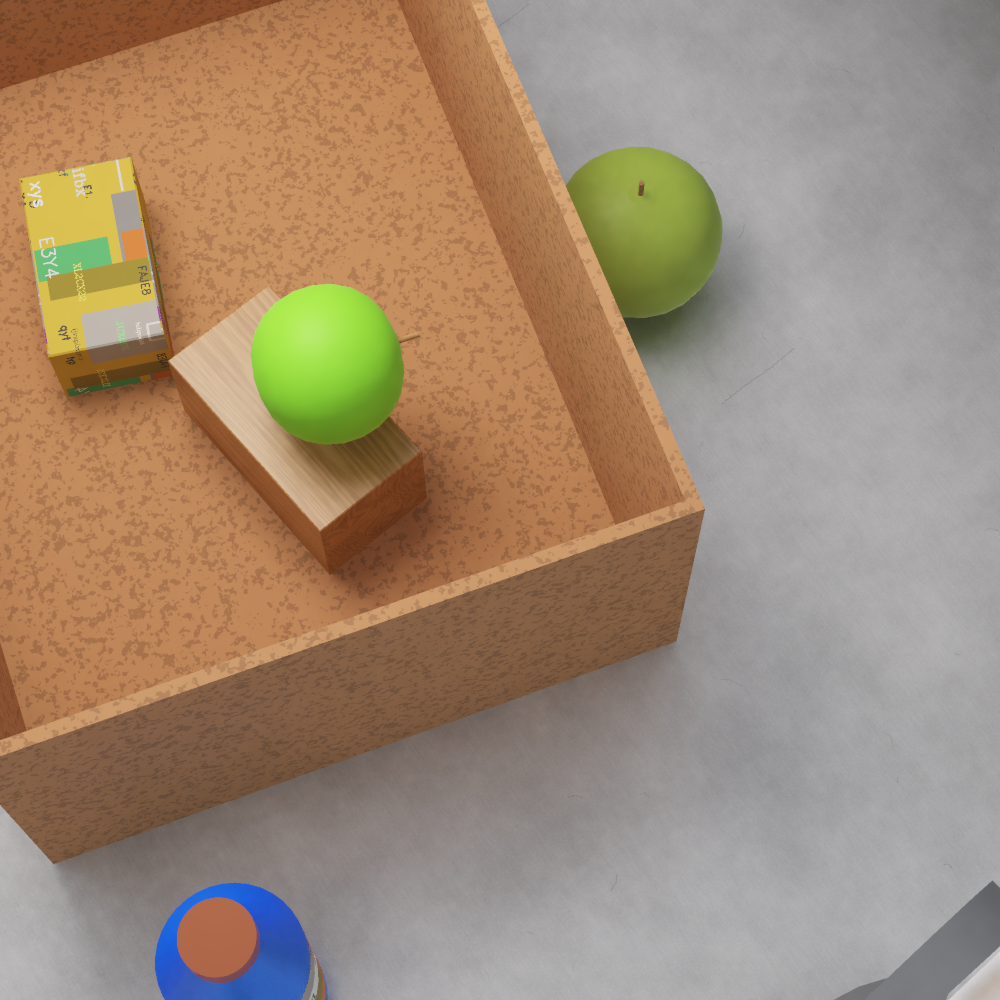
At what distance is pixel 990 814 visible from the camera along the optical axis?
1008 millimetres

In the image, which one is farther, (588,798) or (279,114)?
(279,114)

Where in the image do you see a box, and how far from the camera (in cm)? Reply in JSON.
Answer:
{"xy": [97, 277], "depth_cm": 105.4}

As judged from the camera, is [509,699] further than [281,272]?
No

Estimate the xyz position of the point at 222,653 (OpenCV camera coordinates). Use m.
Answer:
(-0.128, 0.071, 1.035)

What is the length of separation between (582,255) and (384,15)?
297 mm

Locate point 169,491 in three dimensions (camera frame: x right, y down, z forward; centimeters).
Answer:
(-15.7, -0.4, 106.5)

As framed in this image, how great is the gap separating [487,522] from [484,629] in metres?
0.14

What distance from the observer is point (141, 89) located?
1146mm

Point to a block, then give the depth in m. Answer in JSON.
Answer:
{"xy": [286, 466], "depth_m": 1.006}

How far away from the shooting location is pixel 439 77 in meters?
1.12

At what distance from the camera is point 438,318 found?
109.7cm

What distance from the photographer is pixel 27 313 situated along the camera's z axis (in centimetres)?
110.0

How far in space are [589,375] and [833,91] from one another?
253 mm

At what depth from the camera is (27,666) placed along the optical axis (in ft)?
3.39

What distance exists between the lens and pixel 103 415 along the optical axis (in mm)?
1079

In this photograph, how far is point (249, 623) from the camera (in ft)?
3.41

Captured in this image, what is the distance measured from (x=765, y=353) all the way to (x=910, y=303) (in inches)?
3.04

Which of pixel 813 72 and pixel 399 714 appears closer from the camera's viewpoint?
pixel 399 714
